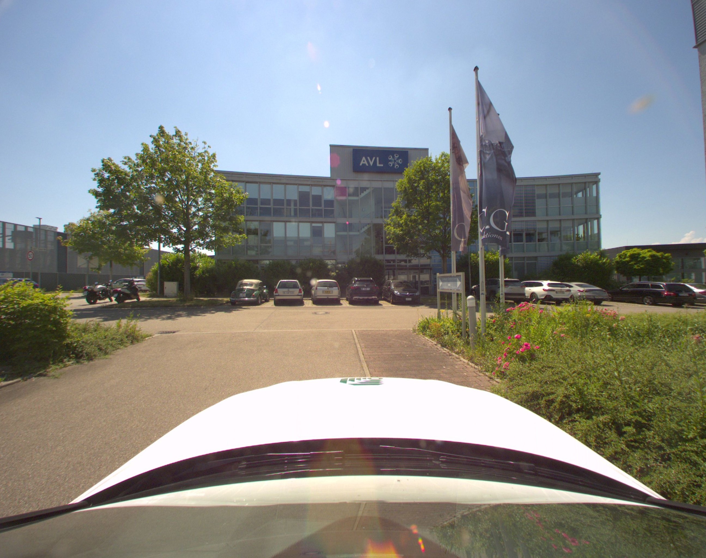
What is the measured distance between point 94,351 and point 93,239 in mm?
21769

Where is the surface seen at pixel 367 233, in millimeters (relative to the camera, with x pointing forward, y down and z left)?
(28007, -4638, -1002)

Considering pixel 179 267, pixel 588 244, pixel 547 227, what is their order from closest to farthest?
1. pixel 179 267
2. pixel 588 244
3. pixel 547 227

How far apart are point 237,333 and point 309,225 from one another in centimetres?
1944

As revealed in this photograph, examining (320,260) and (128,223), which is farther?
(320,260)

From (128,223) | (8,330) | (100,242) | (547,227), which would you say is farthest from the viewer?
(547,227)

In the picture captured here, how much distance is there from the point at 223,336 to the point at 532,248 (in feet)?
96.2

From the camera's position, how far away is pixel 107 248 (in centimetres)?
2271

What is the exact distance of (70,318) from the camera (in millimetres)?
5077

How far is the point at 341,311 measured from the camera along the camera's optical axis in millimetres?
12968

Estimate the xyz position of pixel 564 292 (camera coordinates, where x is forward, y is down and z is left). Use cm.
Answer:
(1628, 92, -1271)

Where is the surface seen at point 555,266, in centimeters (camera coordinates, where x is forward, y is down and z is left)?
(2434, -98, -1817)

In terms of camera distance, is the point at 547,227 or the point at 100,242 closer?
the point at 100,242

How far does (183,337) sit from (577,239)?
1303 inches

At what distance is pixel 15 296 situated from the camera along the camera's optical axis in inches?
187

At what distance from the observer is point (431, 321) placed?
7.55 metres

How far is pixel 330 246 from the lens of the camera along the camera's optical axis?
25909mm

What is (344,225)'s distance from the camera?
98.0 ft

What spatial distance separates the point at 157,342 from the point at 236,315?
4.66m

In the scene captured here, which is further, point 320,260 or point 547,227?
point 547,227

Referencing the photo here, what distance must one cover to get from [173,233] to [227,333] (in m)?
11.2

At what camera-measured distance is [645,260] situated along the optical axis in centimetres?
2528

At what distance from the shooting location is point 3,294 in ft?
15.5
